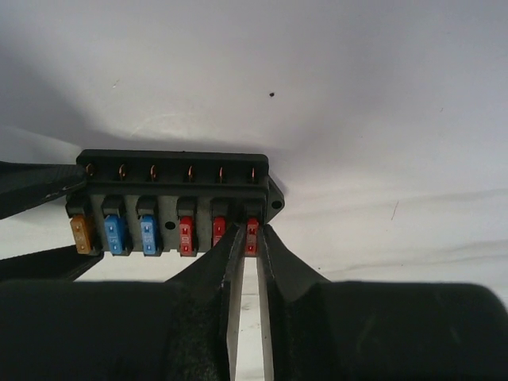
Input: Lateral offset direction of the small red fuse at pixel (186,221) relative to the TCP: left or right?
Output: left
